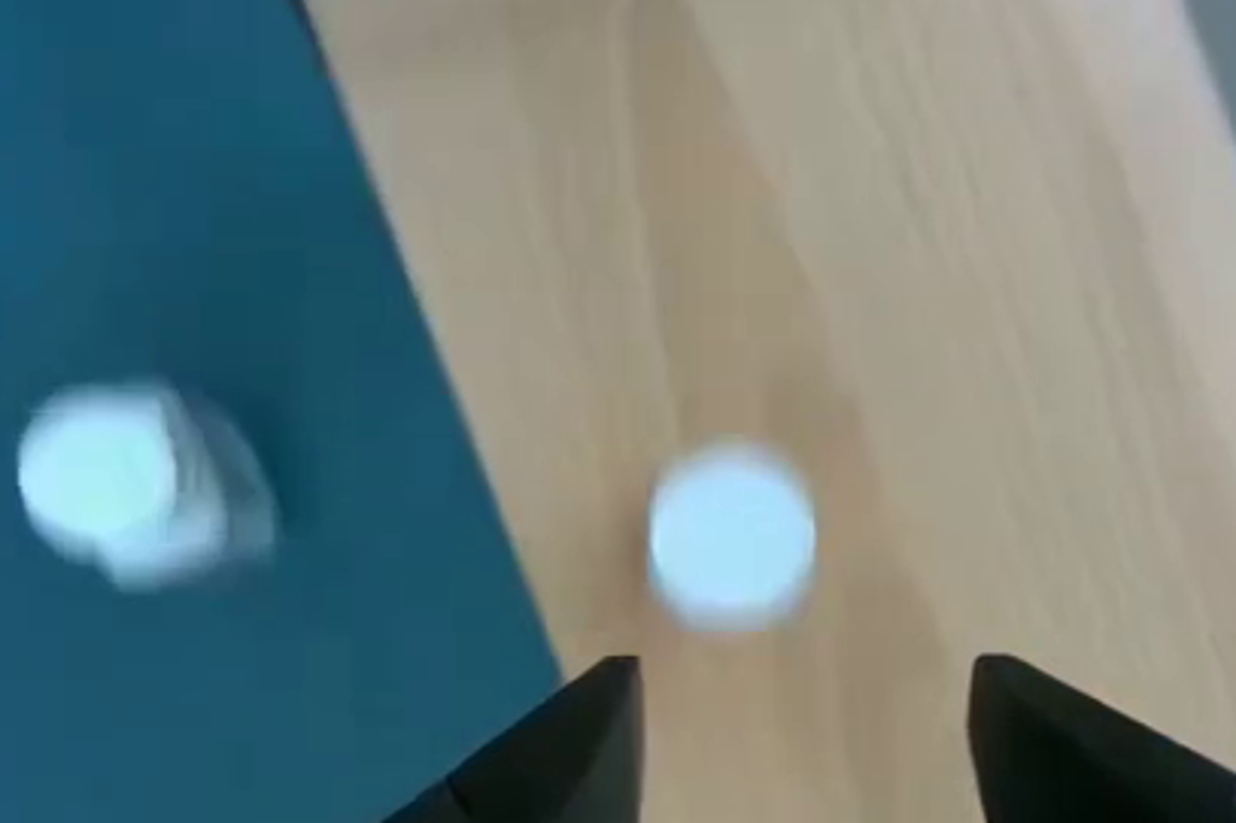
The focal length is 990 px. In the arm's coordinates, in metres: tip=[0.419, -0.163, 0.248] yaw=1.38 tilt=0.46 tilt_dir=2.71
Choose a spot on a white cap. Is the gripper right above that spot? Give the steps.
White cap: pixel (733, 539)
Where the gripper would land: (732, 667)
Offset right in the image ≈ 0.000 m
Offset up in the image ≈ 0.027 m
Image right, in the arm's axes = (cos(yaw), sin(yaw)) = (cos(1.38), sin(1.38)) = (0.190, 0.982)
Image up, in the arm's axes = (-sin(yaw), cos(yaw)) = (-0.982, 0.190)
Move = offset right × image right + offset up × image up = 0.000 × (0.190, 0.982) + 0.027 × (-0.982, 0.190) = (-0.027, 0.005) m
Goal = tip + move = (0.419, -0.163) + (-0.027, 0.005) = (0.392, -0.158) m
Length of the move = √((-0.027)² + 0.005²) = 0.027 m
Lined up (within 0.02 m)? 0.027 ≥ 0.02, so no
